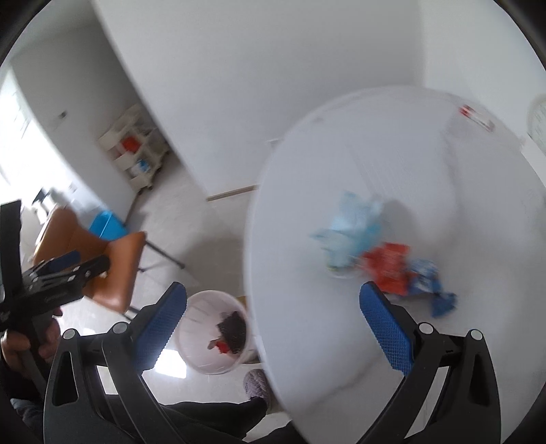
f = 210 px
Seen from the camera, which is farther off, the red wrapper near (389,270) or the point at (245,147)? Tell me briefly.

Probably the point at (245,147).

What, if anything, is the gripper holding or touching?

The gripper does not appear to be holding or touching anything.

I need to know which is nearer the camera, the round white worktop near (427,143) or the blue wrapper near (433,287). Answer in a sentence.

The blue wrapper is in front.

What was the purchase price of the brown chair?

The photograph cannot show that.

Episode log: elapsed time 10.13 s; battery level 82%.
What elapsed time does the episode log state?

10.13 s

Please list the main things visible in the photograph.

White table, crumpled coloured items, brown chair, white bin, black gripper fingers

